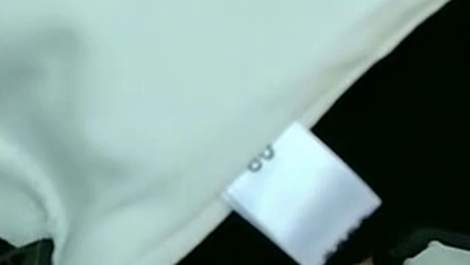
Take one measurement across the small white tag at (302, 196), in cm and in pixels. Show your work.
True size ≈ 2.3 cm
Endpoints: (266, 236), (338, 158)
Apparent size = sqrt((338 - 266)^2 + (236 - 158)^2) = 106 px
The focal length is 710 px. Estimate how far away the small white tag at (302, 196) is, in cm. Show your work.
Depth = focal length * true size / apparent size = 710 * 2.3 / 106 = 15.4 cm
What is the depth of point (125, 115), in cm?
14.3
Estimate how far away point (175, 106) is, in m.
0.145
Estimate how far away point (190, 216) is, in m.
0.146
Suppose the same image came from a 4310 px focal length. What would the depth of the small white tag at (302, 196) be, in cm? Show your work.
Depth = focal length * true size / apparent size = 4310 * 2.3 / 106 = 93.5 cm
